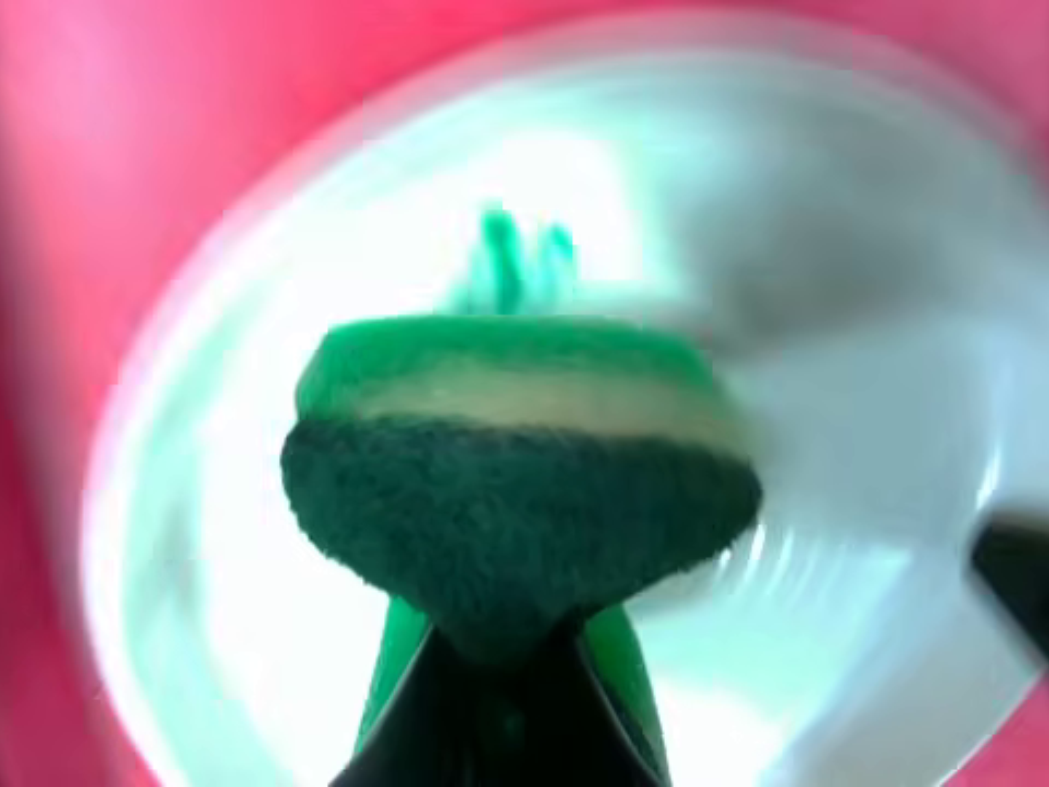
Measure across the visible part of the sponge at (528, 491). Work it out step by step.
True size: about 4.1 cm
Edges: (436, 318), (593, 611)
Apparent size = sqrt((593 - 436)^2 + (611 - 318)^2) = 332 px
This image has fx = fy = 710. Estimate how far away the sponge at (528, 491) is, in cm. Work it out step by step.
Depth = focal length * true size / apparent size = 710 * 4.1 / 332 = 8.8 cm
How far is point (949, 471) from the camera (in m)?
0.15
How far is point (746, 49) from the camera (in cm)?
11.7
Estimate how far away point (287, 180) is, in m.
0.11
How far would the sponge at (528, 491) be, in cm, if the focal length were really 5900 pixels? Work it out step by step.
Depth = focal length * true size / apparent size = 5900 * 4.1 / 332 = 72.9 cm
